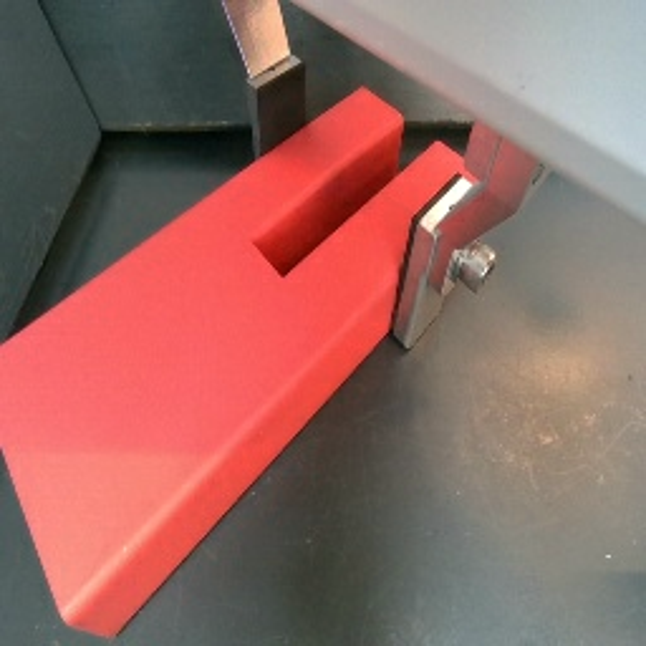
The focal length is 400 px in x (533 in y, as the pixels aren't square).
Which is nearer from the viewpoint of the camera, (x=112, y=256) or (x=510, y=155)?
(x=510, y=155)

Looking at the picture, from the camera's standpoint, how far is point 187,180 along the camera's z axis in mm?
177

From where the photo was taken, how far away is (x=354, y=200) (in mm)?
170

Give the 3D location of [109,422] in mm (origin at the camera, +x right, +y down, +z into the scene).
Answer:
(-53, 19, 101)

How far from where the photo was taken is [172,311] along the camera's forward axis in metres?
0.12

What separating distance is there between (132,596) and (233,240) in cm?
8.2

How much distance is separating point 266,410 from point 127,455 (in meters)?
0.04

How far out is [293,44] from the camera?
172 mm

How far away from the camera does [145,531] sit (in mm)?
91

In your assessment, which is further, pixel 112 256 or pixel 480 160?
pixel 112 256

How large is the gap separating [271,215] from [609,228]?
13.7cm

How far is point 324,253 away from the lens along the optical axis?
131 mm

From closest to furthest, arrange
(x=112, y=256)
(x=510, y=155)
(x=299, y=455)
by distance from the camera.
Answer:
(x=510, y=155), (x=299, y=455), (x=112, y=256)

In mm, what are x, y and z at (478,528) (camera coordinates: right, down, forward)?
(45, 42, 107)

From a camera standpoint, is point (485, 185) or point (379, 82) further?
point (379, 82)

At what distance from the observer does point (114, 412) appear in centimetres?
10.3

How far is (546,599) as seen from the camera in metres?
0.10

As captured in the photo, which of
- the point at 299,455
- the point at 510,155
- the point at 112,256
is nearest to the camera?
the point at 510,155

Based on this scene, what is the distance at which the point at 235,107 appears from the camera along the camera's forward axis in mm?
175

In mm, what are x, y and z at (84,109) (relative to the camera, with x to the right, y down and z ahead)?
(-103, -72, 174)

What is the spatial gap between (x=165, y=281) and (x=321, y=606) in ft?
0.27

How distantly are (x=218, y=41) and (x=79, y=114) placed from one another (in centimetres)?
6.6

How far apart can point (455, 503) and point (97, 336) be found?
108 mm
